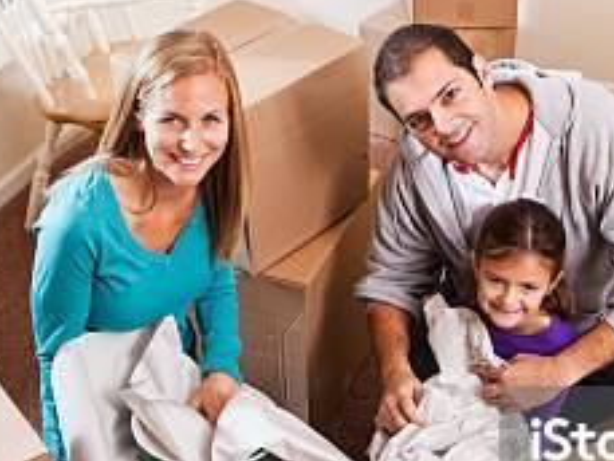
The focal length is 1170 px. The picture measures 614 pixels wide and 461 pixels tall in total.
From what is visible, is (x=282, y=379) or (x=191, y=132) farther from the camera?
(x=282, y=379)

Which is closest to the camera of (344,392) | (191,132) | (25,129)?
(191,132)

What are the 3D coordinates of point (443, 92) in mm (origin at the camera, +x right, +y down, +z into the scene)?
(213, -214, 1818)

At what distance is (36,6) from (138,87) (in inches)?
43.3

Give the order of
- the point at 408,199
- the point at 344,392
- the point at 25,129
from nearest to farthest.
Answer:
the point at 408,199
the point at 344,392
the point at 25,129

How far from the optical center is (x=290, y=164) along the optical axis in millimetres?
2105

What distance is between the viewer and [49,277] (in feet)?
5.85

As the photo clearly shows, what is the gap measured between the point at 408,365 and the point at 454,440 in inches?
7.6

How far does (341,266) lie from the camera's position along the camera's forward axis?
2.30 m

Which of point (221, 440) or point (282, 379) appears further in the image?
point (282, 379)

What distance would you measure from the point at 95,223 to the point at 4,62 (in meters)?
1.45

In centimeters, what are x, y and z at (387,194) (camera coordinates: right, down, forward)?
(14, -6, 208)

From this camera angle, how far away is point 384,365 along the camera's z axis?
2052 mm

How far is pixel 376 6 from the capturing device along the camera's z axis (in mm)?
3868

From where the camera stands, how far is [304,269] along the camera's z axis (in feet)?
7.05

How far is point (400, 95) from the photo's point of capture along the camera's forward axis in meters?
1.83

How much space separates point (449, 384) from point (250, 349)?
1.56ft

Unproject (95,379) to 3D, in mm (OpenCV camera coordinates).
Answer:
(-326, 230, 1808)

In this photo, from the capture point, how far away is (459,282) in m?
2.12

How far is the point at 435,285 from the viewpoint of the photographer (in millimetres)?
2154

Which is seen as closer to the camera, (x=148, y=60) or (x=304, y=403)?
(x=148, y=60)

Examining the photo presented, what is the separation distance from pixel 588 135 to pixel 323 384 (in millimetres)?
765

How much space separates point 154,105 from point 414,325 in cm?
69
